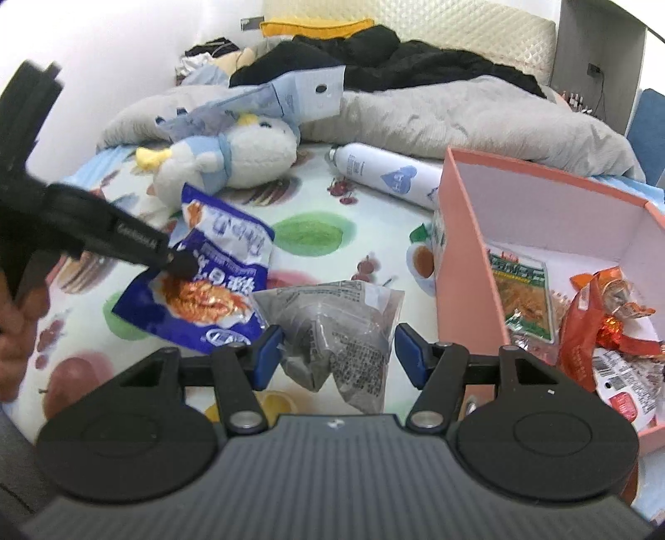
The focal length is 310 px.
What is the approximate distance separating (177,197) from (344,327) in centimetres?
35.8

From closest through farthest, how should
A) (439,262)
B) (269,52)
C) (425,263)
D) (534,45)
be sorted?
(439,262) < (425,263) < (269,52) < (534,45)

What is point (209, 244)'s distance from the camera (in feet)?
0.81

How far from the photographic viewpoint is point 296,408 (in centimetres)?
21.3

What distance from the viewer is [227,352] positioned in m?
0.09

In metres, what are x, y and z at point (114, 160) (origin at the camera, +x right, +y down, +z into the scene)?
(-0.550, -0.237, 0.586)

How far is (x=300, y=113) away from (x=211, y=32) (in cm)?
192.1

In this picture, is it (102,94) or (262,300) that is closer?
(262,300)

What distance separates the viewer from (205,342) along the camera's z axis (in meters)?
0.20

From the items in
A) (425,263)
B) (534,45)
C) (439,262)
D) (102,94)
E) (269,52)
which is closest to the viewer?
(439,262)

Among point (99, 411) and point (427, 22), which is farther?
point (427, 22)

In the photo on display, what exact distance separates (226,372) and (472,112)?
0.65m

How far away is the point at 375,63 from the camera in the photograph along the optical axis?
697 mm

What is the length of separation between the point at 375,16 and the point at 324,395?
188.6cm

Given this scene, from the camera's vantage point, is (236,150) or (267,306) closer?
(267,306)

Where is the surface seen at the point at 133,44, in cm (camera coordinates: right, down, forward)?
(-101.9, -106.0, 99.9)

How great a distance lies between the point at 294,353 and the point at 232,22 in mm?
2259

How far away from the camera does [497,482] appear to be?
0.04 metres

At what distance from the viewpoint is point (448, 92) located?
0.61m

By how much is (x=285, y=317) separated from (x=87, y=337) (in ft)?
0.89

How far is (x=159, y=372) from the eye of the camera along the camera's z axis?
74mm

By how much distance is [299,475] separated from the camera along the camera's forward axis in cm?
4.2

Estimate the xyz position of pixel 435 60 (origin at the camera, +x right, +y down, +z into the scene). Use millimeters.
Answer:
(260, -522, 666)
